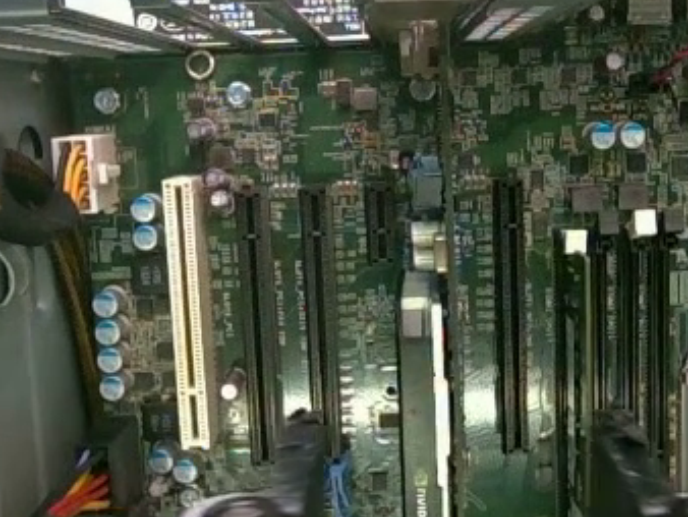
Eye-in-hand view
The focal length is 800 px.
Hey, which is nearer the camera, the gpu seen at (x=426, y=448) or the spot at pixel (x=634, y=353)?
The gpu seen at (x=426, y=448) is nearer the lens.
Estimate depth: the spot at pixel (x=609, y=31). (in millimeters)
242 millimeters from the camera.
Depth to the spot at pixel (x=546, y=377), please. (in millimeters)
It's 264 millimeters away.
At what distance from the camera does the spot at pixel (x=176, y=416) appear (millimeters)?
Estimated at 273 millimeters.
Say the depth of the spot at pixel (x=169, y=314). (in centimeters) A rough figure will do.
Close to 27 centimeters.
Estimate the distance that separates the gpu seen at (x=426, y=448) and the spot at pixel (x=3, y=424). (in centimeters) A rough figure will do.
Around 12 centimeters.
